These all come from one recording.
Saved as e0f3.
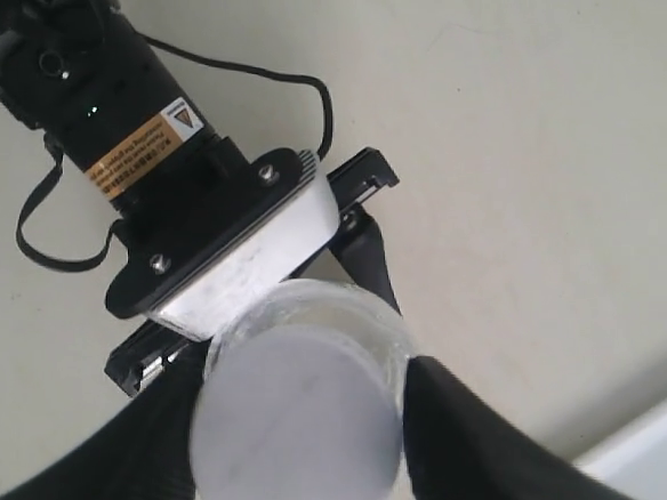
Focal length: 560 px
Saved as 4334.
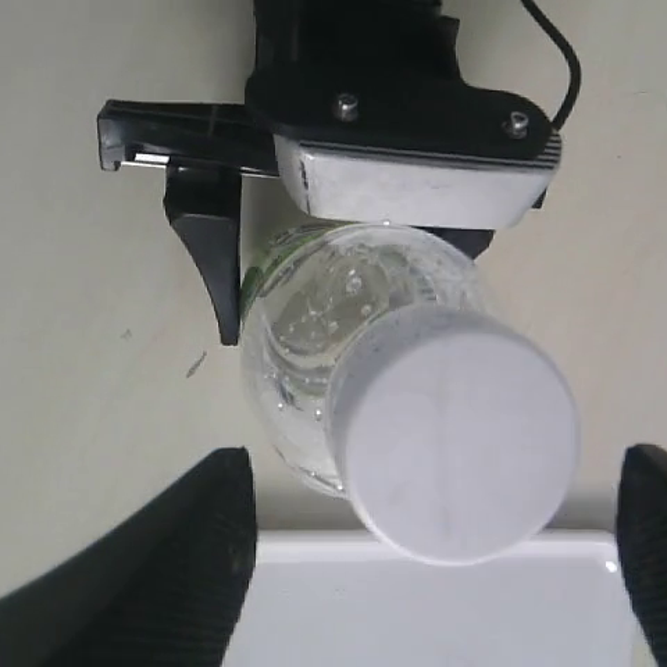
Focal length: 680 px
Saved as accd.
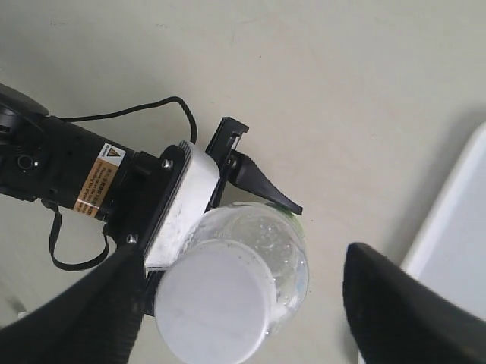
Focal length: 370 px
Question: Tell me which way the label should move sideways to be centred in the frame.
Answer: right

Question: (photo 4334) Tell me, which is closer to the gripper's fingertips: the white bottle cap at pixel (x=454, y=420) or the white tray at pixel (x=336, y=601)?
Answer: the white bottle cap

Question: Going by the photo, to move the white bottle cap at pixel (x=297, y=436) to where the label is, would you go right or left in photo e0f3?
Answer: left

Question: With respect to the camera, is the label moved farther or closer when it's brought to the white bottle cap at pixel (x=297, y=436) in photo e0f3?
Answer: closer

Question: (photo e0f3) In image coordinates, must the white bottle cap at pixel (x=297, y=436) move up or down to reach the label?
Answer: up

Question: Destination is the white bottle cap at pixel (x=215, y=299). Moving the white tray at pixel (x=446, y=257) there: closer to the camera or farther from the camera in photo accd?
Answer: closer

